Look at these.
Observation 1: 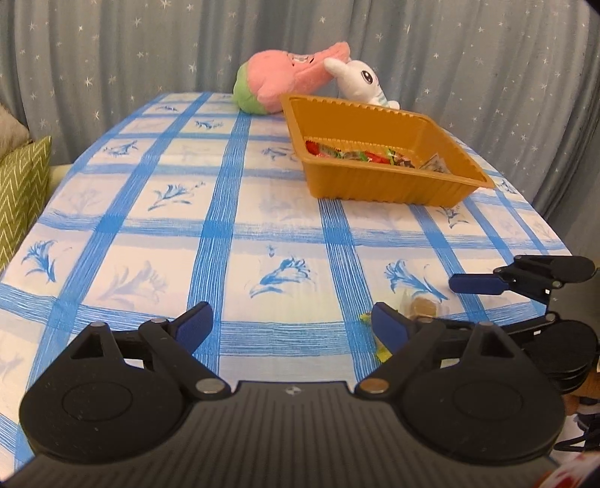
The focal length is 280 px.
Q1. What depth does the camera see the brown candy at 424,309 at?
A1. about 7.9 inches

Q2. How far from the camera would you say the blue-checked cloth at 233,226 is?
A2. about 10.2 inches

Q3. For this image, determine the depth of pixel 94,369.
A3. about 2.2 inches

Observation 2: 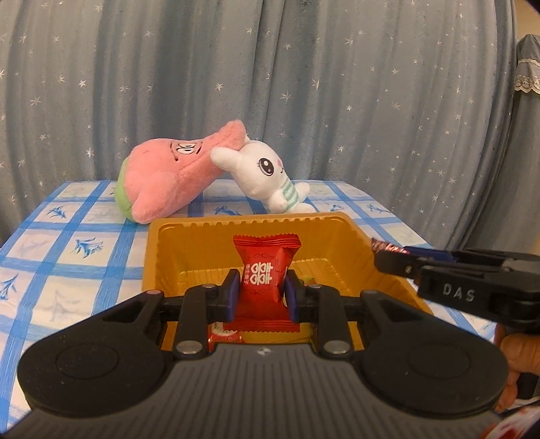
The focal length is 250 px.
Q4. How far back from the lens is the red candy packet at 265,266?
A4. about 5.6 inches

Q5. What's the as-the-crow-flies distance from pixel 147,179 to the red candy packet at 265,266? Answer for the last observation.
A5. about 10.5 inches

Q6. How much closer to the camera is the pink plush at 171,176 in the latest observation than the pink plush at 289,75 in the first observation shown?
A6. 3.4 inches

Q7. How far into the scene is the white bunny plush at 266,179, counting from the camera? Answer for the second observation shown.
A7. about 14.5 inches

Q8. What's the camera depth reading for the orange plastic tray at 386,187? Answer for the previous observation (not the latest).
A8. about 11.7 inches

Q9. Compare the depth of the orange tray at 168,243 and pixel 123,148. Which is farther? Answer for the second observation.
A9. pixel 123,148

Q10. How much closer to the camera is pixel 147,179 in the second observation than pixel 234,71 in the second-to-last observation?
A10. 12.4 inches

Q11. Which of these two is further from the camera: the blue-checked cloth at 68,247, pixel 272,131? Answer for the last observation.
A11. pixel 272,131

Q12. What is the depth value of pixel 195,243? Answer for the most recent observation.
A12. about 11.5 inches

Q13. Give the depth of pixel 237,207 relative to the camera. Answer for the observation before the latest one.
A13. about 11.0 inches

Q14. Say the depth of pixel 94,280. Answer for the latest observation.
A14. about 10.3 inches

